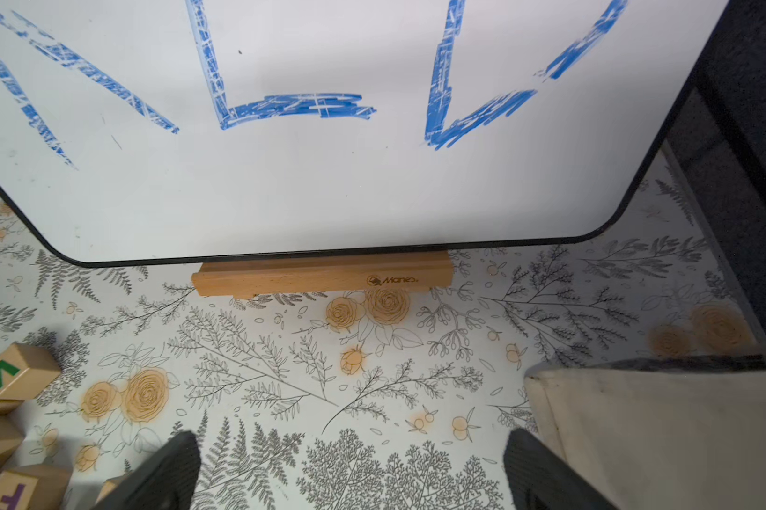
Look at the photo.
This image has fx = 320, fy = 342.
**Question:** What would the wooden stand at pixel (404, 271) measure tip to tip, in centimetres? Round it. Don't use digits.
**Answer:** Nineteen centimetres.

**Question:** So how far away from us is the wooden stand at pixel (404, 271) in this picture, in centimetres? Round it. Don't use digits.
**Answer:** Twenty-two centimetres.

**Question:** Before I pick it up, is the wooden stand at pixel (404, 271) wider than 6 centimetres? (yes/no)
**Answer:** No.

